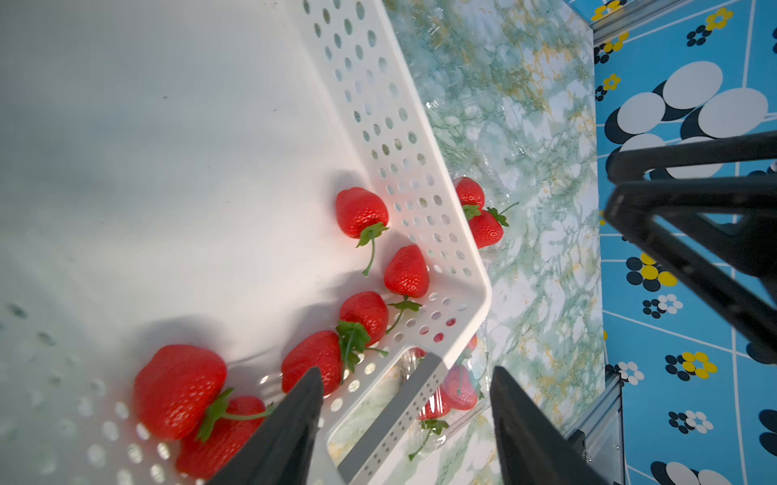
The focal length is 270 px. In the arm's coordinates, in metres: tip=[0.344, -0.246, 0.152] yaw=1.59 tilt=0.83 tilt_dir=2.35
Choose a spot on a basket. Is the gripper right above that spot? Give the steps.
Basket: at (378, 105)
Going straight down, the gripper lands at: (288, 311)
Gap right in the image ≈ 0.043 m
Gap up in the image ≈ 0.137 m
Image right, in the arm's axes = (cos(yaw), sin(yaw)) = (cos(1.59), sin(1.59)) = (-0.019, 1.000)
Image up, in the arm's axes = (-sin(yaw), cos(yaw)) = (-1.000, -0.019)
Move = gap right · image right + gap up · image up = 0.043 · (-0.019, 1.000) + 0.137 · (-1.000, -0.019) = (-0.138, 0.040) m
New position = tip + move = (0.344, -0.246) + (-0.138, 0.040) = (0.206, -0.206) m
Length of the move = √((-0.138)² + 0.040²) = 0.144 m
Lined up (within 0.02 m)? 0.144 ≥ 0.02, so no
